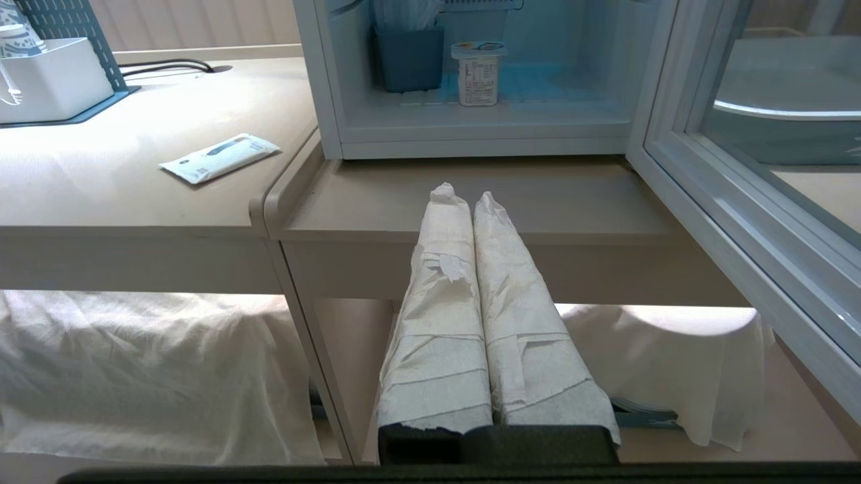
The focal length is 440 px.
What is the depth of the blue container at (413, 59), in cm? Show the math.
Real span ≈ 8.1 cm
Edges: (379, 61), (442, 58)
Span in the image = sqrt((442 - 379)^2 + (61 - 58)^2) = 63 px
Distance from the camera = focal length * real span / span in the image = 440 * 8.1 / 63 = 56.6 cm
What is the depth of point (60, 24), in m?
0.767
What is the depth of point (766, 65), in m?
0.333
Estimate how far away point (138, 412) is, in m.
0.818
